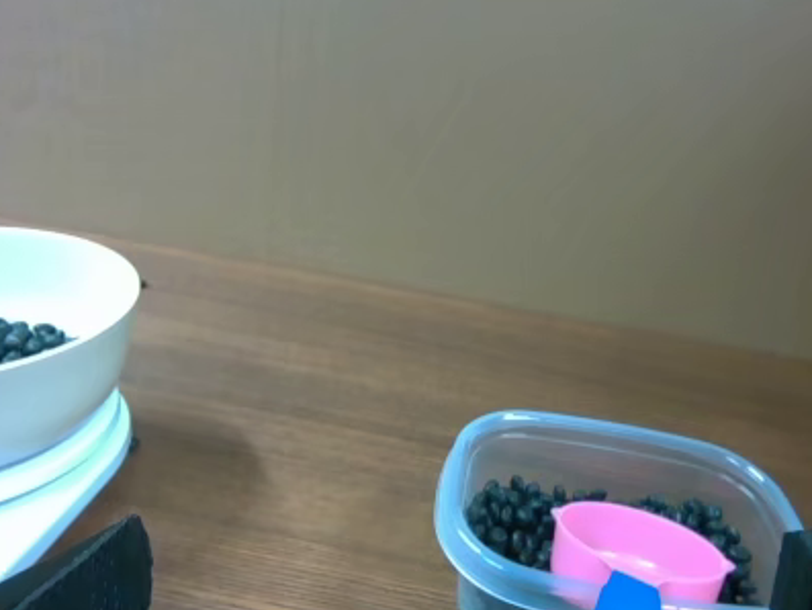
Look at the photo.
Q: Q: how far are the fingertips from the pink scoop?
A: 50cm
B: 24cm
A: B
